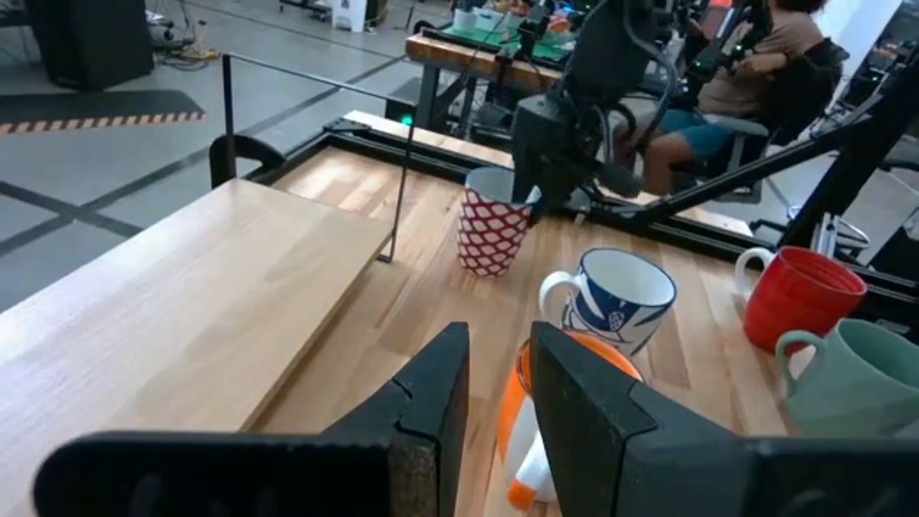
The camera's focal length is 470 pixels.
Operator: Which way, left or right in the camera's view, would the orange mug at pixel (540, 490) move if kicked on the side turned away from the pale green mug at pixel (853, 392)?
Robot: right
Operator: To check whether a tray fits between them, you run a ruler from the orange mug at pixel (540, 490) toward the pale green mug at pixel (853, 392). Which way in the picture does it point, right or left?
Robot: right
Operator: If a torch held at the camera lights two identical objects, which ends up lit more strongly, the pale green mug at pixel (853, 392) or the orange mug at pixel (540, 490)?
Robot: the orange mug
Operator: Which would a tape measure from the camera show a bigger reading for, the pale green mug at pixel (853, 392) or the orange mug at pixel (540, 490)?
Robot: the pale green mug
